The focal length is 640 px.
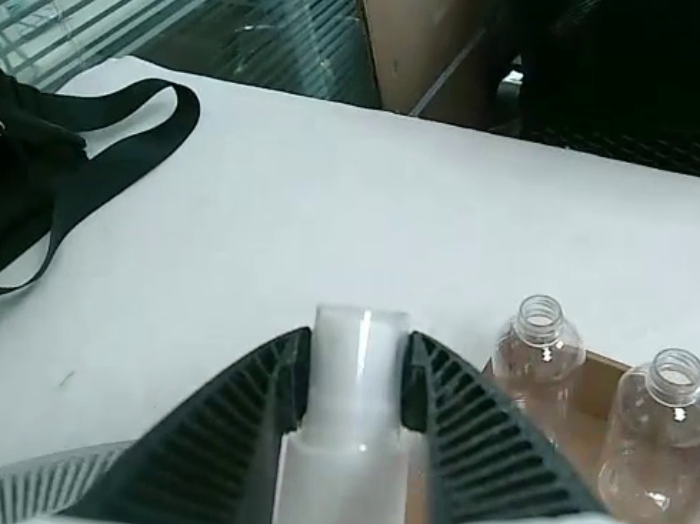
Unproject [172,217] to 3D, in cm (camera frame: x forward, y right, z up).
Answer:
(54.1, -14.8, 3.7)

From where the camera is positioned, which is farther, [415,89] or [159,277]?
[415,89]

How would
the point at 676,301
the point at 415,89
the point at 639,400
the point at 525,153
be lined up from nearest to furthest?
the point at 639,400, the point at 676,301, the point at 525,153, the point at 415,89

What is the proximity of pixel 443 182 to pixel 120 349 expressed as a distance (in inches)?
10.65

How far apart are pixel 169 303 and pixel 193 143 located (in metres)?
0.20

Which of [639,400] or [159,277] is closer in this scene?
[639,400]

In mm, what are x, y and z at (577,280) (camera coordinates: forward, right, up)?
(421, 151, -12)

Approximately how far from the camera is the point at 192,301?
0.47 meters

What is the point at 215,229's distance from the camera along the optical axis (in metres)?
0.52

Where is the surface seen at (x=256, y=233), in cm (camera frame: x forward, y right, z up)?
(51.1, -7.4, 2.3)

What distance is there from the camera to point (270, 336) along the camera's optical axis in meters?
0.44

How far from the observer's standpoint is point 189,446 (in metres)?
0.10

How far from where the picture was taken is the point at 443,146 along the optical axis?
1.784 feet

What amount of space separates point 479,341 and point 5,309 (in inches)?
13.93

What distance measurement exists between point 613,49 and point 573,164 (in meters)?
0.16

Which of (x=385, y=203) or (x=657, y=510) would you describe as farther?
(x=385, y=203)

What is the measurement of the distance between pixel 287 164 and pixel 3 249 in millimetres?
235

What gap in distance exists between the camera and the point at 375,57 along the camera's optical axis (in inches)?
48.51

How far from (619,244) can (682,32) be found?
21.7 cm

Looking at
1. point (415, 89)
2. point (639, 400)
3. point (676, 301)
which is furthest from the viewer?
point (415, 89)

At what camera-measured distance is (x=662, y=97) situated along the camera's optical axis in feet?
1.94

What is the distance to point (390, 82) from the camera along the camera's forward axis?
4.247 feet

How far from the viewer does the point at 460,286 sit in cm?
43.6
